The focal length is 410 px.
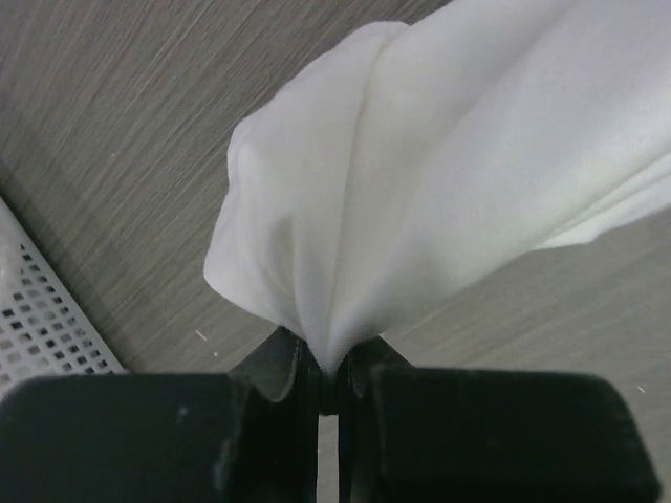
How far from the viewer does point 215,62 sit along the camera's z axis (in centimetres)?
24.9

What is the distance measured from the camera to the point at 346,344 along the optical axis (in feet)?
0.32

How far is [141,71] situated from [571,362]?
1.037ft

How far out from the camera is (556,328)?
0.22 meters

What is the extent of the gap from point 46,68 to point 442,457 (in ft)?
1.25

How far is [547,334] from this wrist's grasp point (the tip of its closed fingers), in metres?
0.14

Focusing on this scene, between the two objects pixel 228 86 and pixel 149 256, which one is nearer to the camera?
pixel 228 86

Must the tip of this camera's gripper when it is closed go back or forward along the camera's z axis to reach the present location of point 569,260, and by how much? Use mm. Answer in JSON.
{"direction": "forward", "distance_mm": 57}

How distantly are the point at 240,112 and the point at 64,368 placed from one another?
0.727 ft

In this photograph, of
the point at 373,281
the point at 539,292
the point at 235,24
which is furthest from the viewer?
the point at 235,24

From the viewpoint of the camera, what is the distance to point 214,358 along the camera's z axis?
30.9 cm

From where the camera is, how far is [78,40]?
28.3 cm

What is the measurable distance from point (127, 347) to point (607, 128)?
1.170 feet

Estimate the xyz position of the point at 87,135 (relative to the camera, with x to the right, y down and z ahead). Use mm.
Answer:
(-184, -87, 301)

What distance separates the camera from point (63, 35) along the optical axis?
28.6 cm

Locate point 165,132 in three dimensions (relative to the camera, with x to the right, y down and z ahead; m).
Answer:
(-0.115, -0.082, 0.275)

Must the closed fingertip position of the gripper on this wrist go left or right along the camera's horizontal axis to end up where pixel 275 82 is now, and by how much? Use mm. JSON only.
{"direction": "left", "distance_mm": 32}

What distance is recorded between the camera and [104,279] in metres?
0.33

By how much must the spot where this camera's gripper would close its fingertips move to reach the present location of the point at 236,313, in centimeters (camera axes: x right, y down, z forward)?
(-6.7, 2.4, 14.2)

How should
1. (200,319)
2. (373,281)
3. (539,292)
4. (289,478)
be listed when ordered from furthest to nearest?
1. (200,319)
2. (539,292)
3. (373,281)
4. (289,478)

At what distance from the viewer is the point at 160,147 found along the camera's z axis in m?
0.28

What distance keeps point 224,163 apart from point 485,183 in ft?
0.62

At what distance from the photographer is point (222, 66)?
248mm

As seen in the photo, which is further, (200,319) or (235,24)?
(200,319)

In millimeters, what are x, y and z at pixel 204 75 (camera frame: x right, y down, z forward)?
(-82, -111, 254)

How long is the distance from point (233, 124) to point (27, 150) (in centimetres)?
19.8
